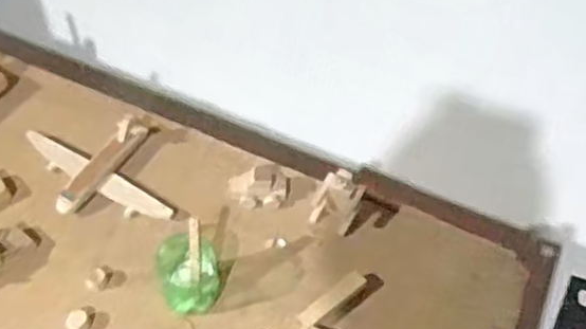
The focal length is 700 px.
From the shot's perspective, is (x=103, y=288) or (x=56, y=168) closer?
(x=103, y=288)

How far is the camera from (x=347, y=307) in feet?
2.288

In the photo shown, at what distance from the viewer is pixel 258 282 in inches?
28.35

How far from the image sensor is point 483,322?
684mm

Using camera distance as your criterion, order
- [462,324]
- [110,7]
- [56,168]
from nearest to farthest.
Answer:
[462,324]
[56,168]
[110,7]

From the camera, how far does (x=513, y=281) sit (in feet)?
2.330

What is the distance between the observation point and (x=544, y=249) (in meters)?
1.059

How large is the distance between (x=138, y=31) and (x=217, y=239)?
2.065 ft

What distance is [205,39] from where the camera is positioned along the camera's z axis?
126.9cm

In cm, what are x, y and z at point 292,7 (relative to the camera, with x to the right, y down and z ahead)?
(-0.1, -28.3, 126.4)

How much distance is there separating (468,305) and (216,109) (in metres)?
0.693

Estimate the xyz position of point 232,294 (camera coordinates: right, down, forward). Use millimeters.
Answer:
(-62, 132, 710)

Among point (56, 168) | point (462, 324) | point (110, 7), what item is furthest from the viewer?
point (110, 7)

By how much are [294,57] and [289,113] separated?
0.105 meters

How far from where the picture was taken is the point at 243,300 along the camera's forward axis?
707 millimetres

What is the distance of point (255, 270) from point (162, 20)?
0.667 m

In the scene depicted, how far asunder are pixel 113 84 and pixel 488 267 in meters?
0.900

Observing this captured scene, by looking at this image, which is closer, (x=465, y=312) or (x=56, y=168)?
(x=465, y=312)

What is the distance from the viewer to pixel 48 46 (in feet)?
4.159

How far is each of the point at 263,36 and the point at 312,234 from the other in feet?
2.030

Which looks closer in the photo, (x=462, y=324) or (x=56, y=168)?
(x=462, y=324)

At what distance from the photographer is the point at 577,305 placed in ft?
2.208

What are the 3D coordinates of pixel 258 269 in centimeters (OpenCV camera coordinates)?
(-3.6, 11.0, 72.9)
